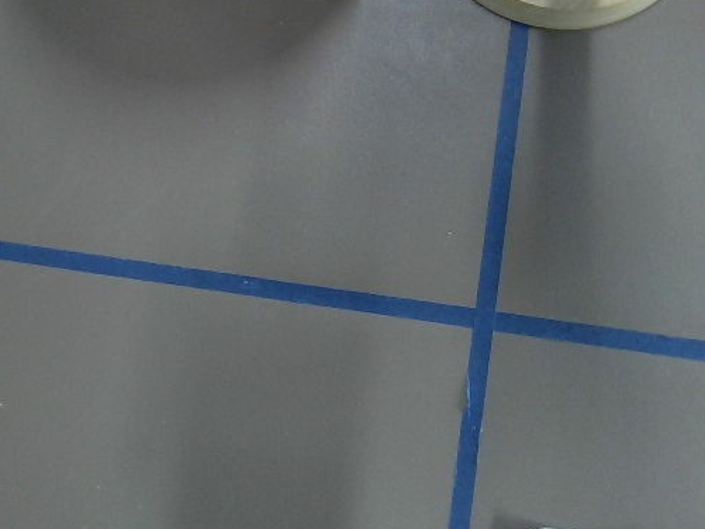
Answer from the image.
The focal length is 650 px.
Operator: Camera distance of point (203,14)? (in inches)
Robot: 13.9 in
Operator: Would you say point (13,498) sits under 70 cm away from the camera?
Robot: yes
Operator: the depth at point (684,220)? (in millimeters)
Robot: 336 mm
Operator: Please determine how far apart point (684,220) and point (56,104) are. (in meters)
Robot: 0.336 m
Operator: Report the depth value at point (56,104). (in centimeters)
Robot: 34.9 cm
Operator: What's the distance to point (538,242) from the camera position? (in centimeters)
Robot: 33.6 cm
